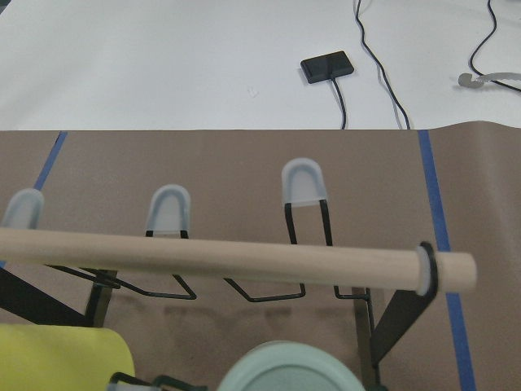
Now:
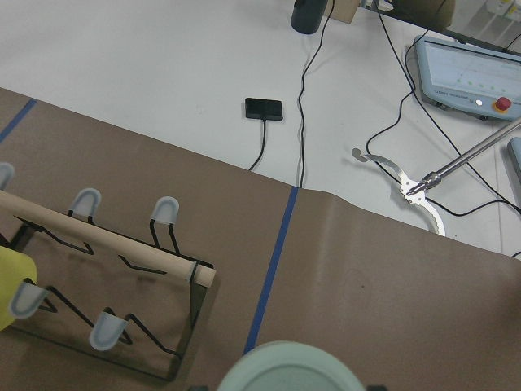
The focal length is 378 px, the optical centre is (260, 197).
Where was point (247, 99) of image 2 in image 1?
[302, 63]
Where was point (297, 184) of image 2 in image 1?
hidden
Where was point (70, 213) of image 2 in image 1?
[149, 234]
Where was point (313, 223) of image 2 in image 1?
[475, 167]
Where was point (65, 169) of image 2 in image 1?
[123, 199]
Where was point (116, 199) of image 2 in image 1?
[199, 217]
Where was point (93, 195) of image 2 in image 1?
[175, 194]
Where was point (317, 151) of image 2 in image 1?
[412, 91]
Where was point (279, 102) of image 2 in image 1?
[342, 52]
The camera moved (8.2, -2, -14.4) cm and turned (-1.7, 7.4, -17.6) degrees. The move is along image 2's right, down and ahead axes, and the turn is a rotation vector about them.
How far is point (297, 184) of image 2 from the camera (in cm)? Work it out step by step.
Match in image 1: hidden, so can't triangulate
Depth by eye ≈ 67.8 cm
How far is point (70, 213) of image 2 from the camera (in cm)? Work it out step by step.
Match in image 1: (149, 234)
Lens distortion: small
Corrected for the turn = (149, 234) rotated by (1.7, -7.4, 17.6) degrees = (90, 180)
Disparity in y = 180 - 213 = -33 px
Pixels from centre = 180 - 197 = -17 px
Depth = (focal length · move down - pixels from centre · move ahead) / disparity = (378 · (-2) - (-17) · (-14.4)) / (-33) = (-756 - 244.8) / (-33) = -1000.8 / (-33) = 30.3 cm
